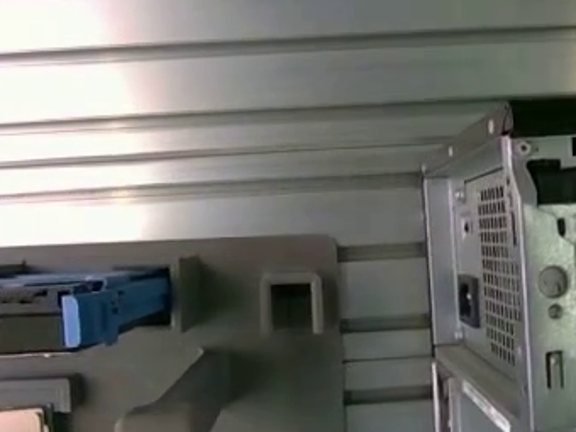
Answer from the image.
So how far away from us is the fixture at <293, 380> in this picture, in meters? Looks like 0.365 meters.
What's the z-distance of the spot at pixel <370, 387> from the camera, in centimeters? About 37.0 centimeters from the camera.
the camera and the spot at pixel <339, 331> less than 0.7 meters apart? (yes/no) Yes
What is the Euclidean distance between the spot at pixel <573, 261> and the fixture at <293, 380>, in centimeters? roughly 20.1 centimeters
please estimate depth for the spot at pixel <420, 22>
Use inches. 14.8 inches, roughly.
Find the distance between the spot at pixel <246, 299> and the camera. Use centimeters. The spot at pixel <246, 299> sits about 36.8 centimeters away.
